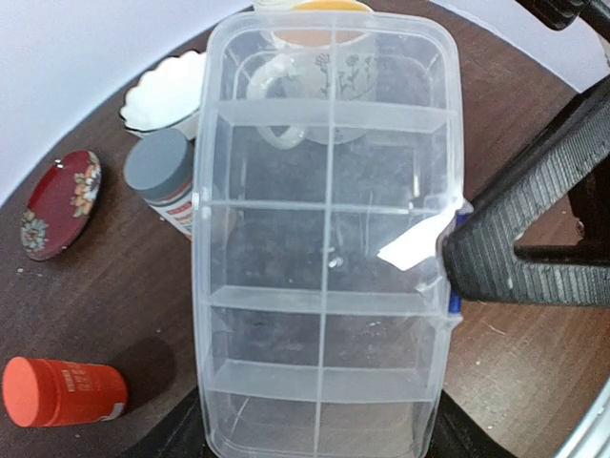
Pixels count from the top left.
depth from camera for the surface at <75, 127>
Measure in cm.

39.8 cm

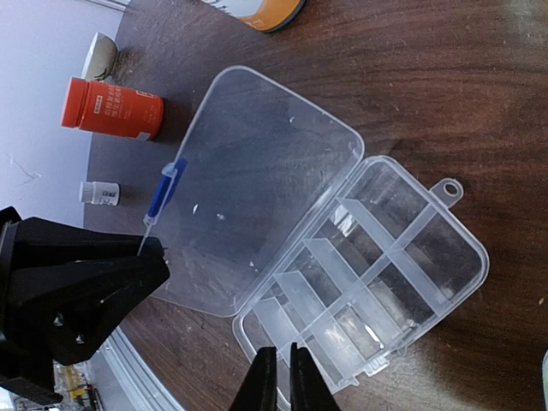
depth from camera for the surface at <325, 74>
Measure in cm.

14.7 cm

